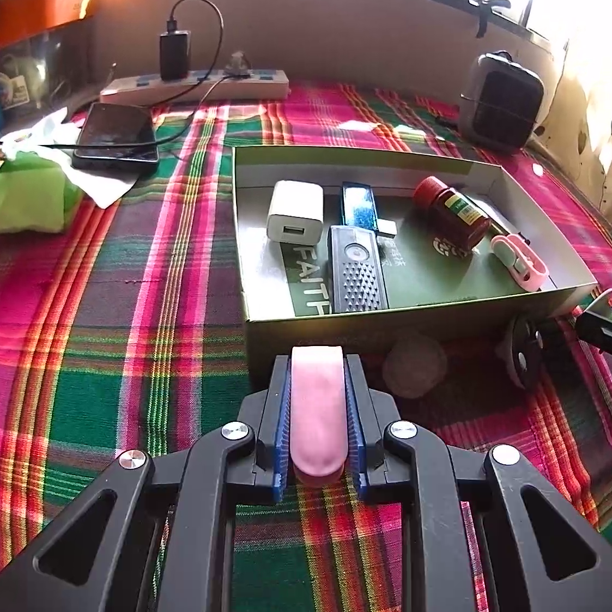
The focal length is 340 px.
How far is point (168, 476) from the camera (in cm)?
6.2
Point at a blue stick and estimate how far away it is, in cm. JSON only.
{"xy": [359, 206], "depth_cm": 21.5}
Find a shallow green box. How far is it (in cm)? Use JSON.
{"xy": [424, 326], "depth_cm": 14.9}
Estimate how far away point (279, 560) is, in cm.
9.3
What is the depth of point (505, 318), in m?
0.167
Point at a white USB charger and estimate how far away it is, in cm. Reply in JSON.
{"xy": [296, 218], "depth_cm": 19.1}
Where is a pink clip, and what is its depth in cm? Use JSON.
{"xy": [519, 260], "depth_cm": 21.0}
